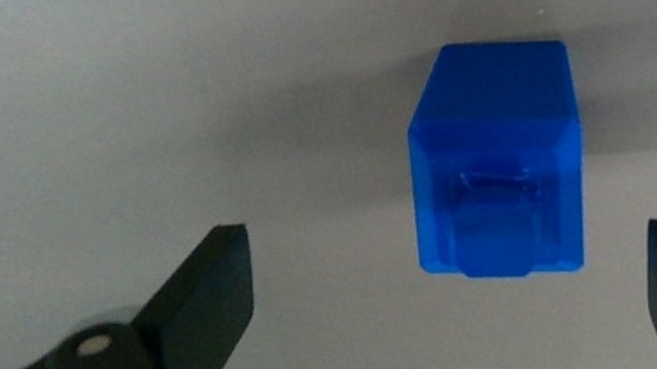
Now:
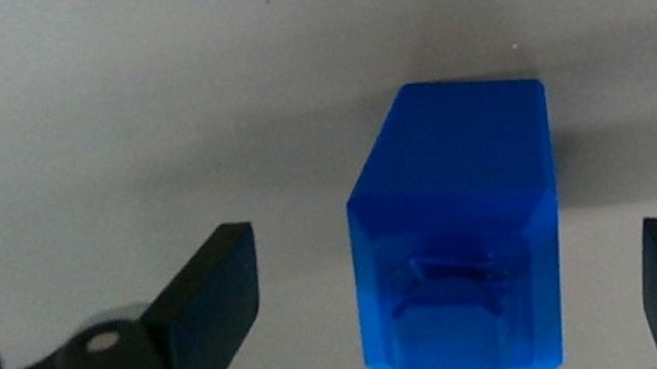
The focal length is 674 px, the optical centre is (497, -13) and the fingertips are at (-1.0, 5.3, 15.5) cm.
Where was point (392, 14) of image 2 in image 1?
out of view
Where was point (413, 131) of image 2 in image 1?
[458, 79]
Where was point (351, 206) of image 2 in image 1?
[411, 132]
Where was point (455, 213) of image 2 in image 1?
[498, 136]
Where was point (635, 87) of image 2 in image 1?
[646, 49]
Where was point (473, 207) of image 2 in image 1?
[512, 131]
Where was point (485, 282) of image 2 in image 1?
[522, 190]
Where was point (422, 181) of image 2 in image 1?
[469, 113]
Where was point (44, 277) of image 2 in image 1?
[132, 213]
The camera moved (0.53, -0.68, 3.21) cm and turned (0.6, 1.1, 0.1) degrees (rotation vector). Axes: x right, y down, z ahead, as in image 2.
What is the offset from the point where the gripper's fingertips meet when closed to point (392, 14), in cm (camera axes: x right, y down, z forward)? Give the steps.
Same point in image 1: out of view, so can't triangulate
Depth ≈ 20.5 cm
Right of the camera = (x − centre x) × depth / focal length = (392 − 497) × 20.5 / 674 = -3.2 cm
Down from the camera = (y − centre y) × depth / focal length = (14 − (-13)) × 20.5 / 674 = 0.8 cm
Offset = (right, down, depth) − fingertips = (-3.2, 0.8, 20.5) − (-1.0, 5.3, 15.5) = (-2.2, -4.5, 5.0) cm
Between the fingers? no
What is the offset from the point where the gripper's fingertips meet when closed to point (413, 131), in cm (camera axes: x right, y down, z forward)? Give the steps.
Same point in image 1: (458, 79)
Lens distortion: small
Corrected for the turn = (458, 79) rotated by (-0.6, -1.1, -0.1) degrees = (445, 86)
Parallax in y = 86 − 131 = -45 px
Pixels from centre = 86 − (-13) = 99 px
Depth = (focal length × move down − pixels from centre × move ahead) / parallax = (674 × (-0.68) − 99 × 3.21) / (-45) = (-458.32 − 317.79) / (-45) = -776.11 / (-45) = 17.2 cm
Right of the camera = (x − centre x) × depth / focal length = (413 − 497) × 17.2 / 674 = -2.1 cm
Down from the camera = (y − centre y) × depth / focal length = (131 − (-13)) × 17.2 / 674 = 3.7 cm
Offset = (right, down, depth) − fingertips = (-2.1, 3.7, 17.2) − (-1.0, 5.3, 15.5) = (-1.1, -1.6, 1.7) cm
Between the fingers? no
